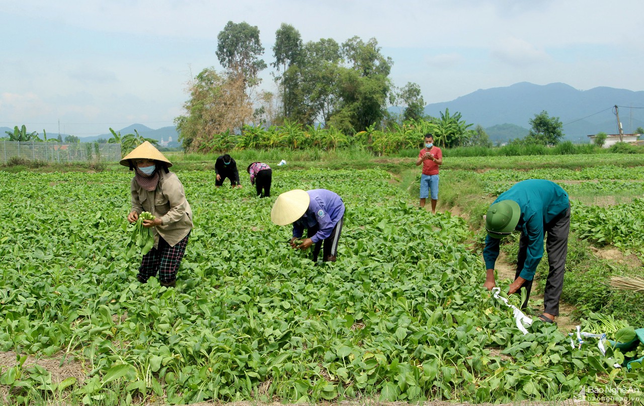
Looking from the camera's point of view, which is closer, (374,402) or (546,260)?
(374,402)

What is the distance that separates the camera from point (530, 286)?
485cm

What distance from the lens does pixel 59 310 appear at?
470 cm

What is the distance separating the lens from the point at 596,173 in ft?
60.2

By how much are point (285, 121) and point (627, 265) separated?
26.2 meters

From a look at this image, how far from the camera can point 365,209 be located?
9.47 meters

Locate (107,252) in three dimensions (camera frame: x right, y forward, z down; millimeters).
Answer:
(-2898, 6625, 674)

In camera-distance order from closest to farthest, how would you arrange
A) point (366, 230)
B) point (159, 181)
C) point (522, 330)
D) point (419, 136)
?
point (522, 330), point (159, 181), point (366, 230), point (419, 136)

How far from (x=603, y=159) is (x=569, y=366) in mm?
24832

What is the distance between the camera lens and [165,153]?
108 feet

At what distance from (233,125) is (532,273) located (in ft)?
130

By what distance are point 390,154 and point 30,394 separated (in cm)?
2706

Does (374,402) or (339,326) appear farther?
(339,326)

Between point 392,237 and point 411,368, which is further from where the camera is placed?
point 392,237

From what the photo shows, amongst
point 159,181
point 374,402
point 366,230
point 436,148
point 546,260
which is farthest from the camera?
point 436,148

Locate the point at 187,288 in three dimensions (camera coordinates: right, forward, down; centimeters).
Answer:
(-148, 538, 93)

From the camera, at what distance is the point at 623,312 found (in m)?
4.83

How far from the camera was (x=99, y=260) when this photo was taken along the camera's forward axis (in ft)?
20.7

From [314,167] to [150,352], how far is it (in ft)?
63.3

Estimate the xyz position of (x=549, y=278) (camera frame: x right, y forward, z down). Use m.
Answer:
(2.24, 4.82, 0.75)

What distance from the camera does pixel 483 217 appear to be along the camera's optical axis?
30.8ft

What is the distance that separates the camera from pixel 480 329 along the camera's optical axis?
427cm

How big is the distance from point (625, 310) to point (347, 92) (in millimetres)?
38892
